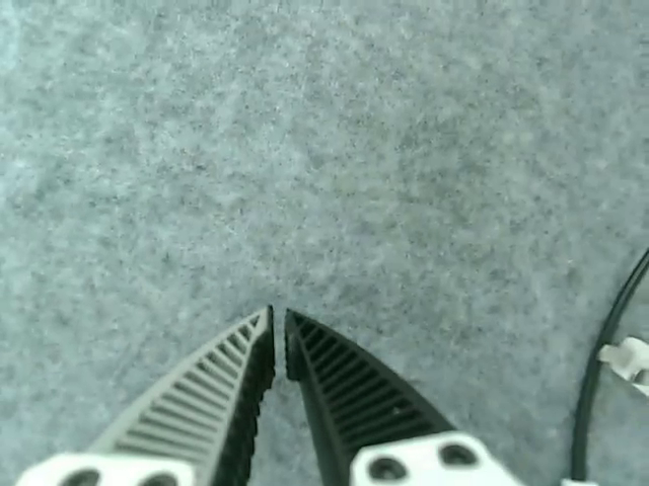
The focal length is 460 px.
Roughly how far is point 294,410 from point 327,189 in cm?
7.4

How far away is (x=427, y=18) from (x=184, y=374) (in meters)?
0.16

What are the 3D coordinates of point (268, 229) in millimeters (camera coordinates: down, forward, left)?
(-5, 153, 18)

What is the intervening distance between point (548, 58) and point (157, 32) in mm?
151

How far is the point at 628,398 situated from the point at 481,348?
0.208ft

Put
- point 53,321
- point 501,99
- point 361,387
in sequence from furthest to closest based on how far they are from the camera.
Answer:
1. point 501,99
2. point 53,321
3. point 361,387

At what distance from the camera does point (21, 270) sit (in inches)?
5.40

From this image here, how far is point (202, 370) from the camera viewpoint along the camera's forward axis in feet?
0.33

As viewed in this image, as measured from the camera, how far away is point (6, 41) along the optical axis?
14.5cm

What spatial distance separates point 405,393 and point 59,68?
0.472ft

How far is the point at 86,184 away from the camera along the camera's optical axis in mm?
144

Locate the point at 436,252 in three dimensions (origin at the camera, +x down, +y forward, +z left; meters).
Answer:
(0.003, 0.165, -0.041)

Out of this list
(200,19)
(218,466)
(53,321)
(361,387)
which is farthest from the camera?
(200,19)

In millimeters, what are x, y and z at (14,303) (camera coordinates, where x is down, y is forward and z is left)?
(18, 136, 91)

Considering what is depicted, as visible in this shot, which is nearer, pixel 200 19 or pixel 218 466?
pixel 218 466

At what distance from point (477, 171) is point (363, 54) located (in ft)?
0.20

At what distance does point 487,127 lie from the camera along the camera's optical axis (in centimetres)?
17.6

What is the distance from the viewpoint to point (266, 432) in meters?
0.14

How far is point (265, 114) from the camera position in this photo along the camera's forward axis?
15.9 cm

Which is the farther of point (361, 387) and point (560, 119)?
point (560, 119)

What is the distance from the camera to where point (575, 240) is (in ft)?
0.58

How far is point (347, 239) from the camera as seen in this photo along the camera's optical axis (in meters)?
0.16
